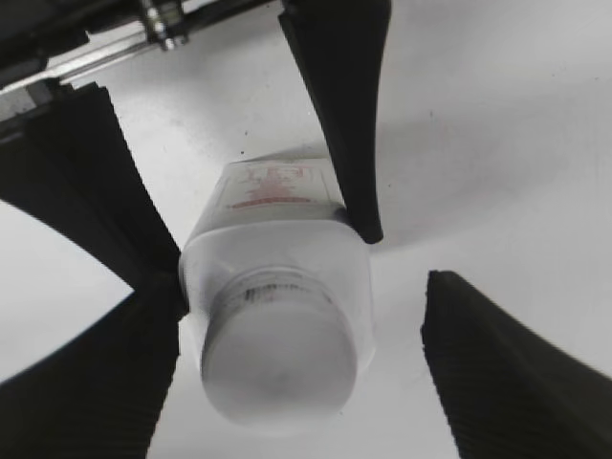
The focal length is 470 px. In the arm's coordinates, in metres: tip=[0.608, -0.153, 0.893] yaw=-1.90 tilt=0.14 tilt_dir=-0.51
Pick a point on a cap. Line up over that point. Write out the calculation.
Cap: pixel (277, 368)
Where the gripper would land: (303, 310)
Offset right in the picture ≈ -0.007 m
Offset up in the picture ≈ -0.008 m
Picture right, in the arm's axes = (cos(yaw), sin(yaw)) = (cos(-1.90), sin(-1.90)) = (-0.323, -0.946)
Picture up, in the arm's axes = (-sin(yaw), cos(yaw)) = (0.946, -0.323)
Move = offset right × picture right + offset up × picture up = -0.007 × (-0.323, -0.946) + (-0.008) × (0.946, -0.323) = (-0.005, 0.009) m
Target = tip + move = (0.608, -0.153) + (-0.005, 0.009) = (0.603, -0.144) m
Distance to move = √((-0.005)² + 0.009²) = 0.010 m
Lined up before moving (within 0.02 m)? 0.010 < 0.02, so yes
